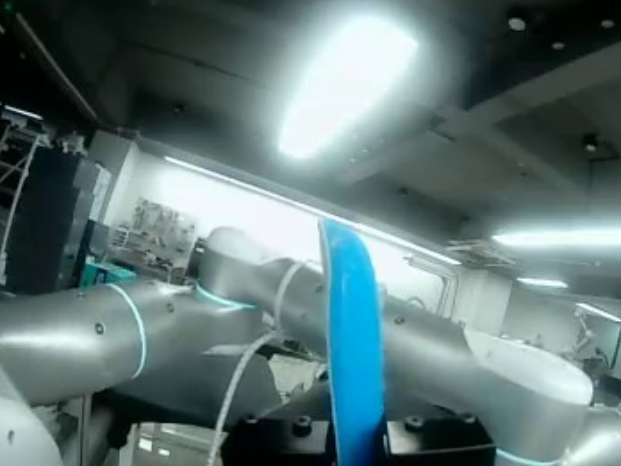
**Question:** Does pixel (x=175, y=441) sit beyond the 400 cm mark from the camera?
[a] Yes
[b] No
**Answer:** b

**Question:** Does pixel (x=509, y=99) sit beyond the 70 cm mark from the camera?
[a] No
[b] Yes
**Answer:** b

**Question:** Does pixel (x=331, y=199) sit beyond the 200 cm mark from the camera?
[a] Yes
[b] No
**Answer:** a

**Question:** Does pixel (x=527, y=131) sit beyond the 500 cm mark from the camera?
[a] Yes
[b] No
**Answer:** b

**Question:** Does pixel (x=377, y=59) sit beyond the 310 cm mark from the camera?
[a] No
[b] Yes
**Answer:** a

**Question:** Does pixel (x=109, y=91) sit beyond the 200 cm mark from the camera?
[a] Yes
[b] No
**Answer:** a

